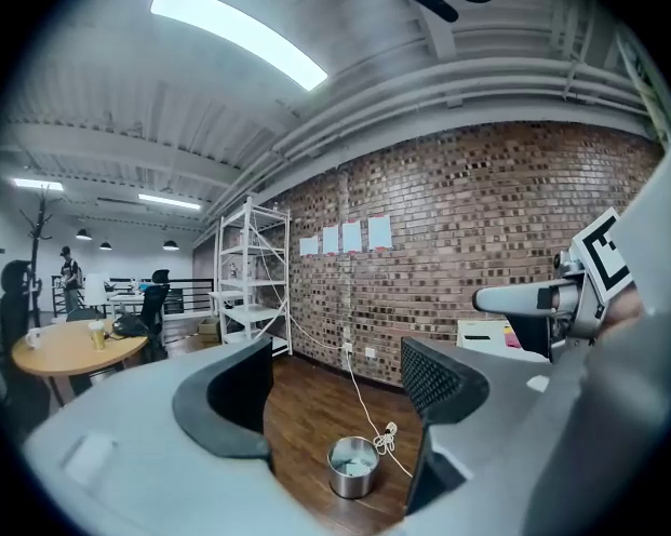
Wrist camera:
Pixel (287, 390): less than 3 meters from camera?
yes
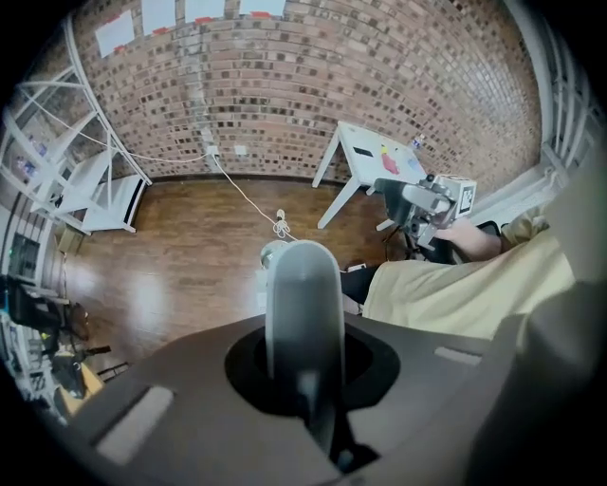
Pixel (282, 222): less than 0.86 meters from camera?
no
